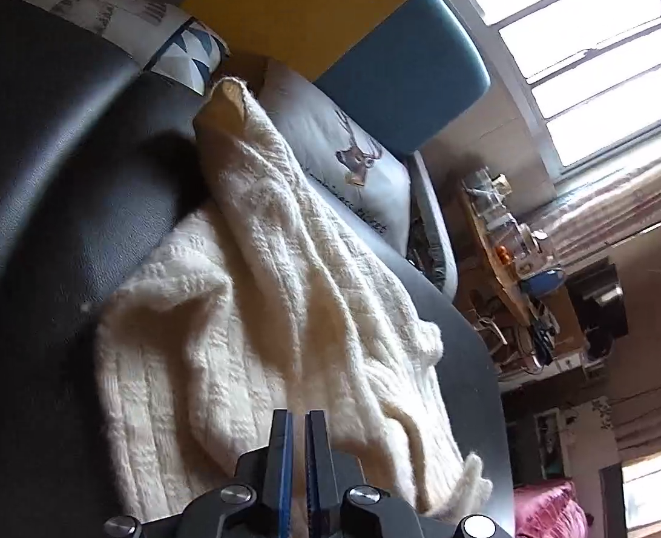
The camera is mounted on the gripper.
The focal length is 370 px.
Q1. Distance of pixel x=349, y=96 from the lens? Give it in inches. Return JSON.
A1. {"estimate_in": 34.7}

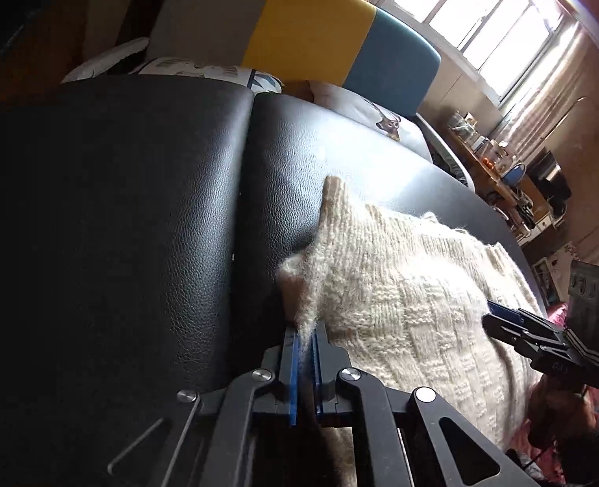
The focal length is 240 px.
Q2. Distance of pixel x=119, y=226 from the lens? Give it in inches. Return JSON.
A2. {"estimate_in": 5.5}

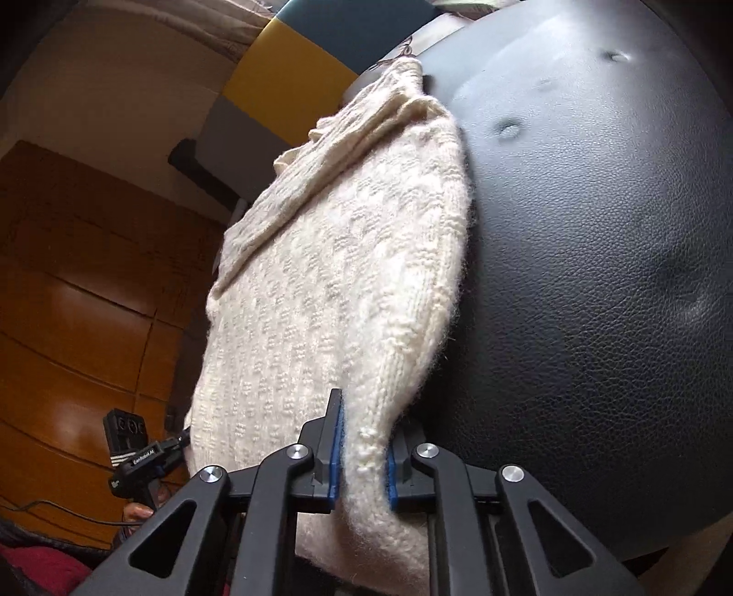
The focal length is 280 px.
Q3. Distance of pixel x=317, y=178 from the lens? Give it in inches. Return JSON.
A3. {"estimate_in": 9.9}

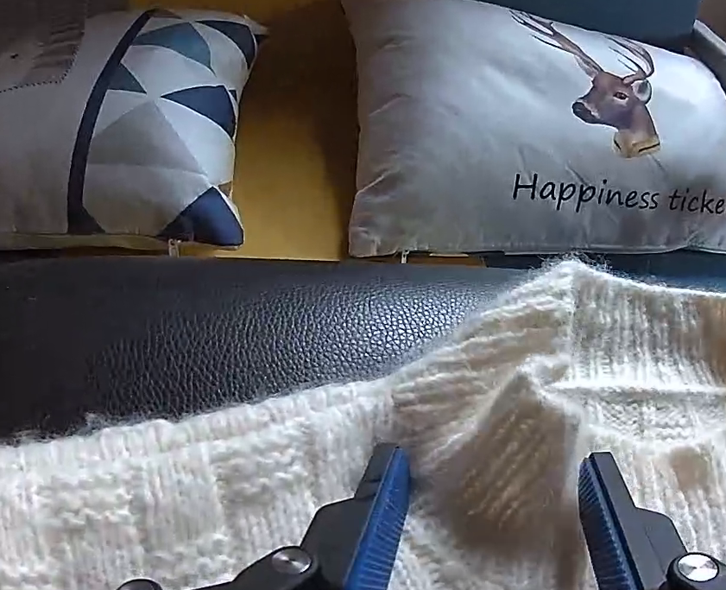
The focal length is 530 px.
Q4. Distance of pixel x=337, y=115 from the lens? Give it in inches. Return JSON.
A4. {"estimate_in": 22.0}

